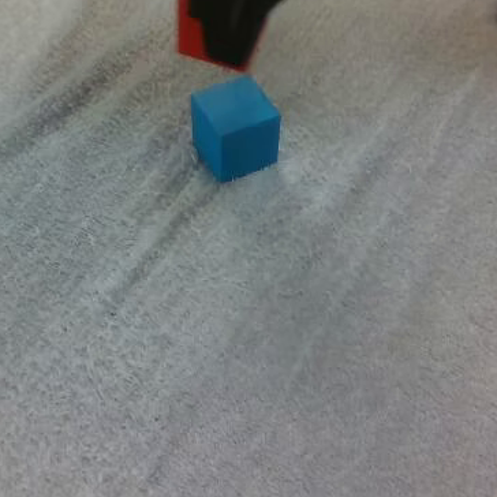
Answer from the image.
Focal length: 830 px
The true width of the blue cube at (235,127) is 5.3 centimeters.
